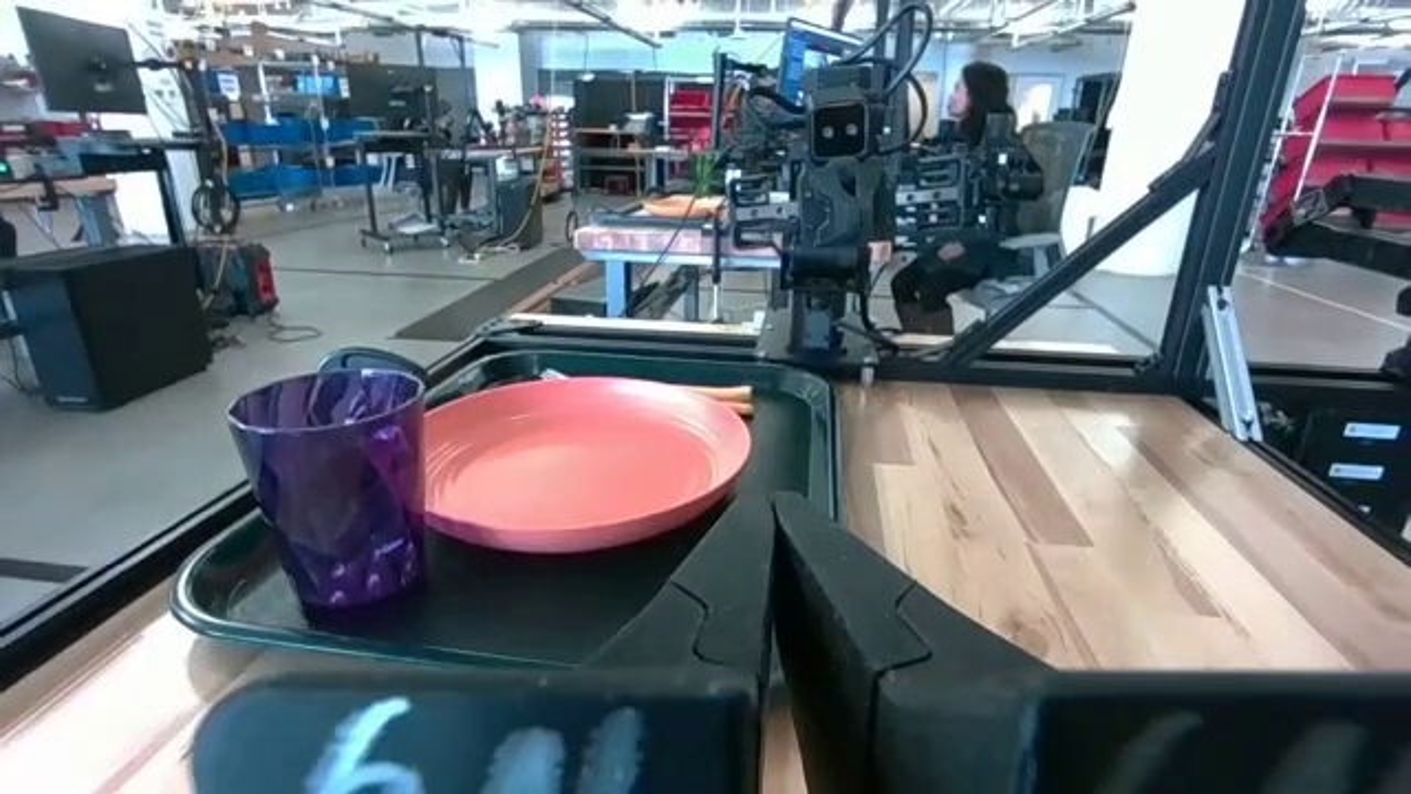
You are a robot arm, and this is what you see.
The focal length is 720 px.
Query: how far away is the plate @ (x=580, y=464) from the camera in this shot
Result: 54.0 centimeters.
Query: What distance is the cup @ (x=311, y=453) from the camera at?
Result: 34.0 centimeters.
